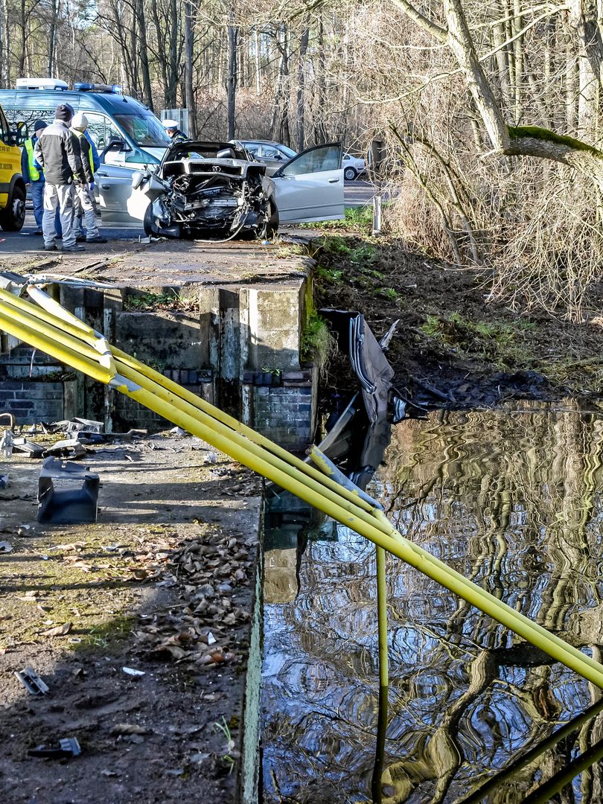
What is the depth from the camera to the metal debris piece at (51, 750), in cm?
350.6
